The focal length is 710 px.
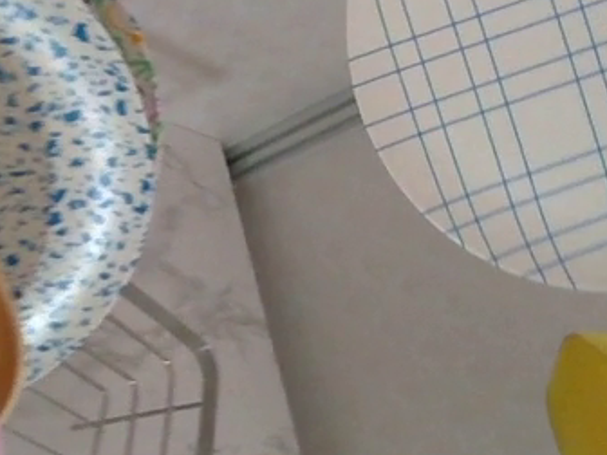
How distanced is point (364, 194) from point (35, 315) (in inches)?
20.60

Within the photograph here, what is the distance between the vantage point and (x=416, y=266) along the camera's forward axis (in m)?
0.774

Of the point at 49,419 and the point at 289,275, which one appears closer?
the point at 49,419

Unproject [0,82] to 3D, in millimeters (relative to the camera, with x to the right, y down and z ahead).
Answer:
(-124, -59, 272)

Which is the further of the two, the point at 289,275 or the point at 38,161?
the point at 289,275

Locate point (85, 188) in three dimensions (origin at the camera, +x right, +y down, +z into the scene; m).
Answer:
(-0.099, -0.017, 0.313)

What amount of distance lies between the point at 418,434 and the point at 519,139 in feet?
1.537

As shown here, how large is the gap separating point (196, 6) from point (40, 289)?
12.84 inches

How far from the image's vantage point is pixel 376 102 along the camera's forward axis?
0.336 m

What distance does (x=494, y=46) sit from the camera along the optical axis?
1.108ft

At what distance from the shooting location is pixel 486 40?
0.337 m

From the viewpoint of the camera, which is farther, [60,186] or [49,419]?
[49,419]

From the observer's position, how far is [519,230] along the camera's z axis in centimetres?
35.9

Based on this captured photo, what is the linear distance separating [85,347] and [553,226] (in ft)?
1.139

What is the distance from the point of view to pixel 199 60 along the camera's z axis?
2.150 feet

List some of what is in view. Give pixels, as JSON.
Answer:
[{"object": "rack corner wire", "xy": [206, 410]}]

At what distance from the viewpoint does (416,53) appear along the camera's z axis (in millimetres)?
334

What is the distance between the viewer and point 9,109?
0.919 ft
